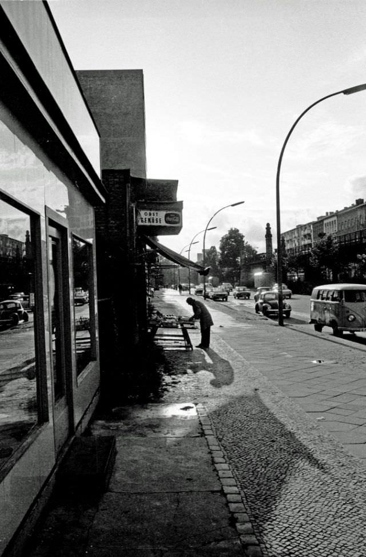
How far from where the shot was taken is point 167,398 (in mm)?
7316

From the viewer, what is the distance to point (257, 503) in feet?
12.5

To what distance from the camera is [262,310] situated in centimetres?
2744

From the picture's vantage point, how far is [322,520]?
3.53 meters

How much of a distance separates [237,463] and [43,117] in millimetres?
3441

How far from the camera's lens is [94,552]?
306cm

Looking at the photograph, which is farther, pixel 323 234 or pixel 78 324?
pixel 323 234

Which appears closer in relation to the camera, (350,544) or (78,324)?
(350,544)

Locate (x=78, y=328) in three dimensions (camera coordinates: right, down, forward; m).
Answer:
(-1.28, 0.61, 6.05)

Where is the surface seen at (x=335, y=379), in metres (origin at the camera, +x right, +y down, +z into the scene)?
(2.65, 1.75, 8.63)

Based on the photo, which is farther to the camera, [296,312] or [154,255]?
[296,312]

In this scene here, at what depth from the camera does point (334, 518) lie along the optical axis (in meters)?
3.54

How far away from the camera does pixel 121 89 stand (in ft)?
70.1

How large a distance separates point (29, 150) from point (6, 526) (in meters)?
2.52

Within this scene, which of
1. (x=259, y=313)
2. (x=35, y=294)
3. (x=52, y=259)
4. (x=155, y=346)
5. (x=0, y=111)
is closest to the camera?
(x=0, y=111)

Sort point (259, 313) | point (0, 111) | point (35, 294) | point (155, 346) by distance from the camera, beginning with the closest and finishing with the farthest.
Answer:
point (0, 111)
point (35, 294)
point (155, 346)
point (259, 313)

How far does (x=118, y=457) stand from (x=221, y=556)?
1945 millimetres

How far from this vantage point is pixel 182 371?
9.51 metres

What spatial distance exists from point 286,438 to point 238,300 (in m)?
43.4

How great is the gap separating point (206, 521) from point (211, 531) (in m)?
0.14

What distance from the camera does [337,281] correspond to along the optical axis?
5256 centimetres

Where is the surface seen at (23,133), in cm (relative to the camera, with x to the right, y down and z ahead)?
(-114, -104, 354)

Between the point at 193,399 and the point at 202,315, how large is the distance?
225 inches
